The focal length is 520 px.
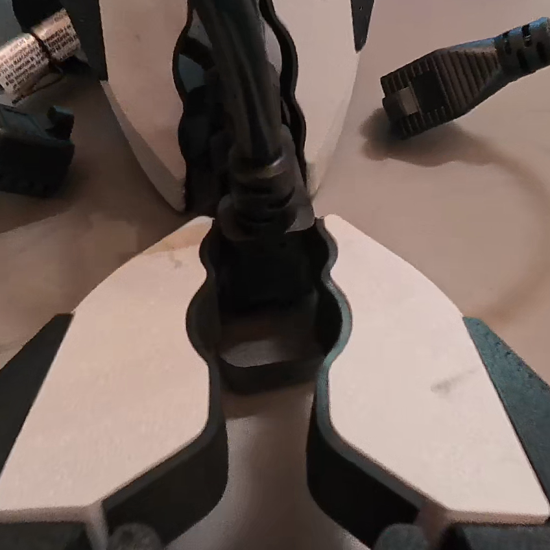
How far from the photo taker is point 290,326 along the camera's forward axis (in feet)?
0.58

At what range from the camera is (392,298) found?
99 millimetres

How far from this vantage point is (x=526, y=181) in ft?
0.72

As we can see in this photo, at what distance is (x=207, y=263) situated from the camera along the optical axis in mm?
108

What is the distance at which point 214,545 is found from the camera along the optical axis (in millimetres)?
150

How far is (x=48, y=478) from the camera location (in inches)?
2.65
